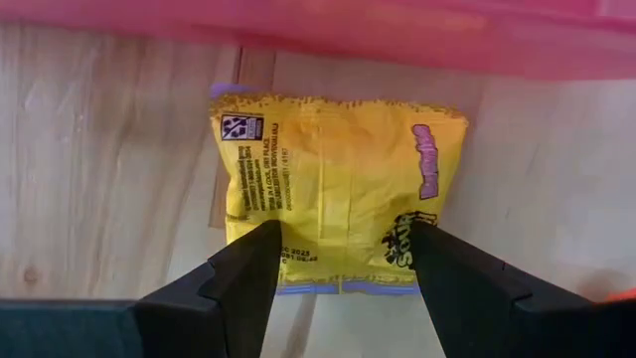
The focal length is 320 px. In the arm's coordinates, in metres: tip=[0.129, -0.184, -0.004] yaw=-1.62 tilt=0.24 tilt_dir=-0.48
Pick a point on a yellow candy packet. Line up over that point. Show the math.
Yellow candy packet: pixel (338, 194)
Going straight down, the gripper lands at: (349, 237)
Offset right in the image ≈ -0.005 m
Offset up in the image ≈ 0.017 m
Image right, in the arm's axes = (cos(yaw), sin(yaw)) = (cos(-1.62), sin(-1.62)) = (-0.049, -0.999)
Image up, in the arm's axes = (-sin(yaw), cos(yaw)) = (0.999, -0.049)
Move = offset right × image right + offset up × image up = -0.005 × (-0.049, -0.999) + 0.017 × (0.999, -0.049) = (0.017, 0.004) m
Goal = tip + move = (0.129, -0.184) + (0.017, 0.004) = (0.146, -0.180) m
Distance to move = √(0.017² + 0.004²) = 0.017 m
Lined up before moving (within 0.02 m)? 0.017 < 0.02, so yes
